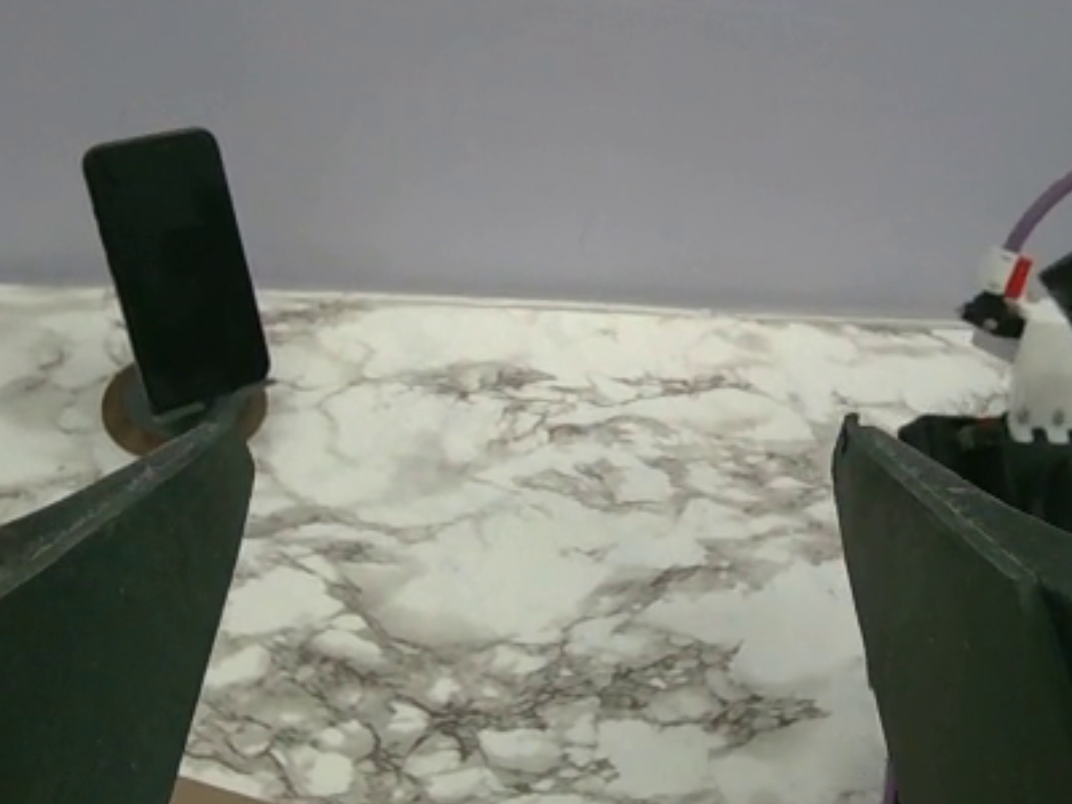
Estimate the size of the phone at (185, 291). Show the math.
Actual size ~ 14.7 cm
Edges: (146, 139), (214, 400)
Size in pixels = sqrt((214 - 146)**2 + (400 - 139)**2) = 270 px
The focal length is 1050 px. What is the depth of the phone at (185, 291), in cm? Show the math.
Distance = focal length * actual size / size in pixels = 1050 * 14.7 / 270 = 57.2 cm
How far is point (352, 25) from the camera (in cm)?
63.1
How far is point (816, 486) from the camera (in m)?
0.685
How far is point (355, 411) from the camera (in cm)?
65.9
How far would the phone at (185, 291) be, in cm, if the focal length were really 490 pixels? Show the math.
Distance = focal length * actual size / size in pixels = 490 * 14.7 / 270 = 26.7 cm
